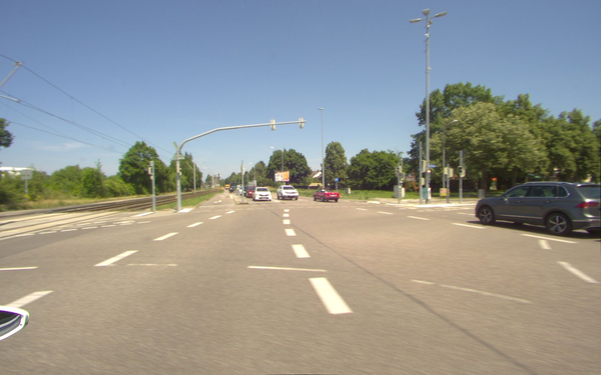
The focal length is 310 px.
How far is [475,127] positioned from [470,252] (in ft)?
119

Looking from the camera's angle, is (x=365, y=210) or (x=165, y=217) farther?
(x=365, y=210)

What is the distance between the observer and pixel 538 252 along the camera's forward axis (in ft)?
23.1

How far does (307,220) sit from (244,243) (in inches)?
214

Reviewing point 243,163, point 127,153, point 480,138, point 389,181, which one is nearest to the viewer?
point 243,163

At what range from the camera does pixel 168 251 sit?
24.2ft

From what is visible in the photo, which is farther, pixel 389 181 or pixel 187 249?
pixel 389 181

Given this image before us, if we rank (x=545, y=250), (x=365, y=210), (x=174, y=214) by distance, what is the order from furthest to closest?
(x=365, y=210)
(x=174, y=214)
(x=545, y=250)

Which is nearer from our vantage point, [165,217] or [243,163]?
[165,217]

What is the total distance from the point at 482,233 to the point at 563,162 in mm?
54508

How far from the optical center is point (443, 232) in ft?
33.3

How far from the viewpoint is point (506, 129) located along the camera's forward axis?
3507cm

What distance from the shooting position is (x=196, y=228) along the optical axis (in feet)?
37.4

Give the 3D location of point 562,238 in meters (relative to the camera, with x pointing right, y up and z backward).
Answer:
(7.70, -1.30, -9.05)

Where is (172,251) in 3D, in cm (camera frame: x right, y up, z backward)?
(-307, -133, -736)

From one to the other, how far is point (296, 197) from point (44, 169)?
3195 centimetres

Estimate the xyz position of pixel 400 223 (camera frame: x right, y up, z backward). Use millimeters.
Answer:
(4010, -1188, -12334)

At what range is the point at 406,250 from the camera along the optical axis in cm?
724

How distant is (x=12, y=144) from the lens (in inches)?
1030

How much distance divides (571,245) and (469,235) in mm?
2372

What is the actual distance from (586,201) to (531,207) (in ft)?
5.02

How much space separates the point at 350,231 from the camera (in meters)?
10.3

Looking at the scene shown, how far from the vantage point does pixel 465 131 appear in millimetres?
37793
